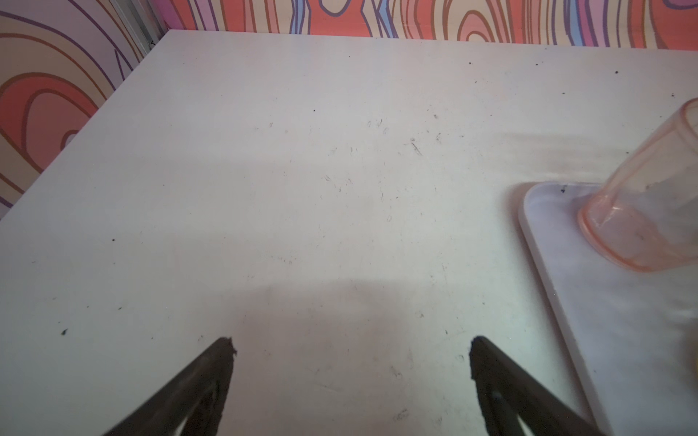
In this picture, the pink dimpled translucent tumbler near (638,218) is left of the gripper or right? right
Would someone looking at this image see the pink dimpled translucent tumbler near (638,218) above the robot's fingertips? yes
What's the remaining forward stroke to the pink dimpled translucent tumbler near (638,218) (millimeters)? 101
